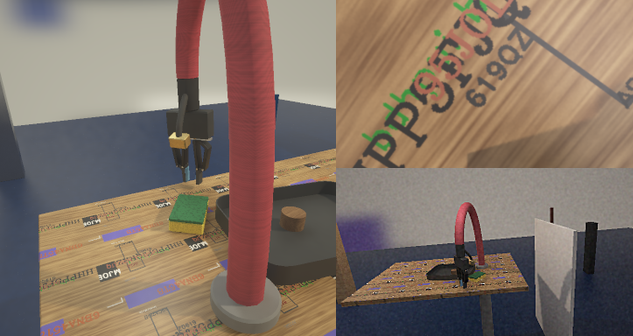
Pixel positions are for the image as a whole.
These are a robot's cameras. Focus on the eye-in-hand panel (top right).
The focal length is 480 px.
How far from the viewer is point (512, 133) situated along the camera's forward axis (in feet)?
0.440

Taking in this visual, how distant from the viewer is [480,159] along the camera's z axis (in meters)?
0.136

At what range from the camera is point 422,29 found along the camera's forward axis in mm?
126

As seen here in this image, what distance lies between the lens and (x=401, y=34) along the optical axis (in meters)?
0.126
